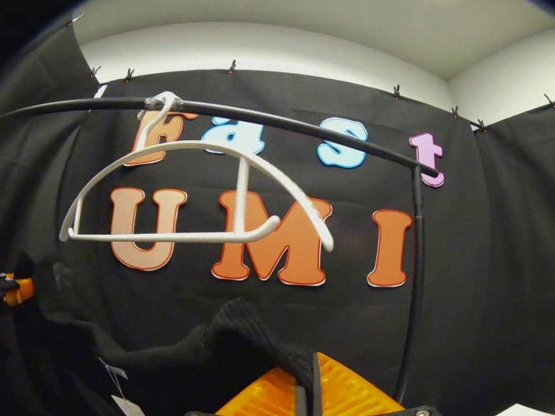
Between the point at <334, 410> and the black rail seen at <284, 123>, the distance is 0.32 m.
Looking through the camera, the black rail seen at <284, 123> is about 0.31 m away.
From the viewpoint of this photo, the point at <324, 304> is 0.75 m away.
The straight-line distance between the point at <408, 108> and the point at <131, 125> is 1.28 m.
Measured from the camera, the point at <131, 125> is 0.89 m away.
From the camera, the point at <408, 108> is more distant than the point at <334, 410> by 0.95 m.
Seen from the camera, the point at <298, 342> lies at a depth of 0.70 m.
